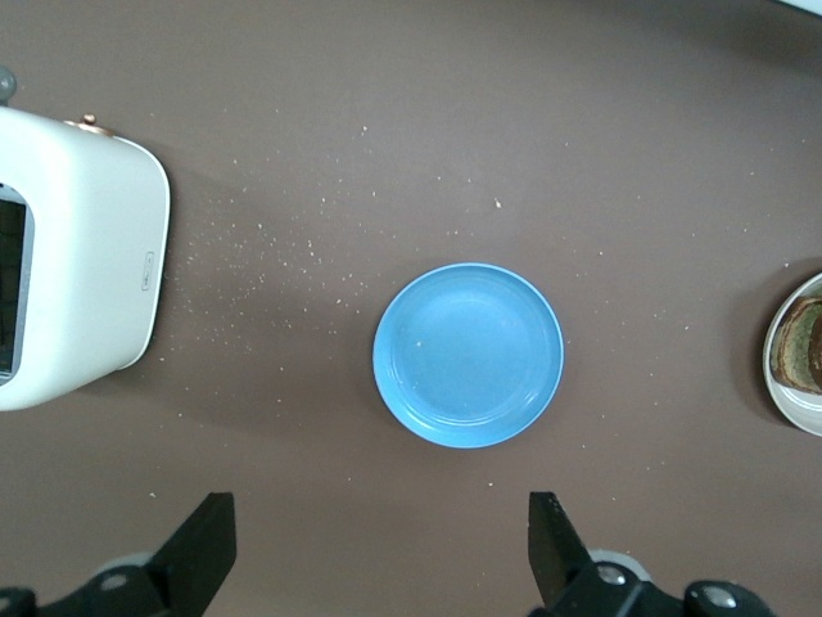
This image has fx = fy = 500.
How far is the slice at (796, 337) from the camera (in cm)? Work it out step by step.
True span ~ 9.6 cm
Endpoints: (796, 301), (796, 388)
Span in the image = 388 - 301 = 87 px
Distance from the camera = focal length * true span / span in the image = 500 * 9.6 / 87 = 55.2 cm
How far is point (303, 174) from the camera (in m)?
0.50
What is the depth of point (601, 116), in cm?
50.3
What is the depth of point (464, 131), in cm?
50.0
